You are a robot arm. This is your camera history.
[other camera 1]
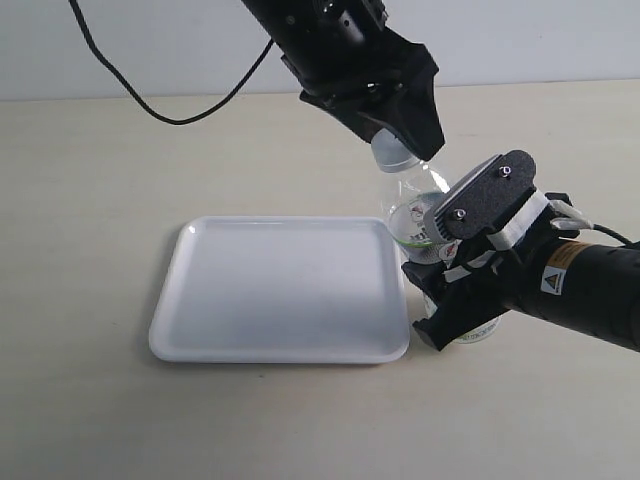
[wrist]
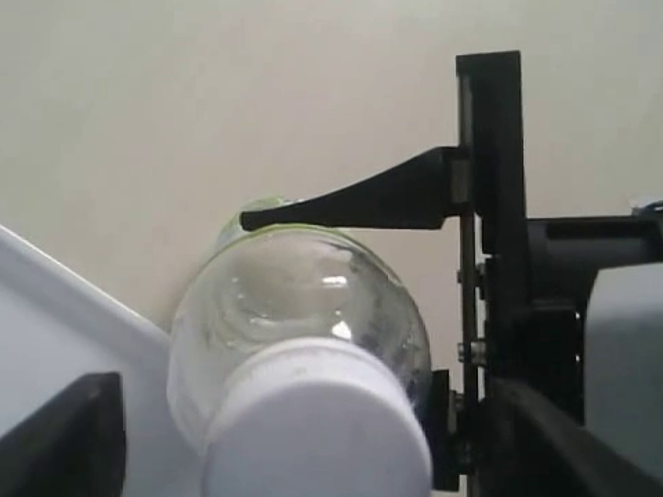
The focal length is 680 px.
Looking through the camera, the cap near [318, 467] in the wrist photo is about 0.104 metres away.
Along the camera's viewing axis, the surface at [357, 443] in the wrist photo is 0.104 metres out.
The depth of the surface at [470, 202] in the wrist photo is 0.217 metres.
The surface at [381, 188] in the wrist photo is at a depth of 0.216 metres.
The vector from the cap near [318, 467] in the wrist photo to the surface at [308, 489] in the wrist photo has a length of 0.004 metres.
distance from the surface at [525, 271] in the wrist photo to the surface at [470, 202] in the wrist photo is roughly 0.029 metres
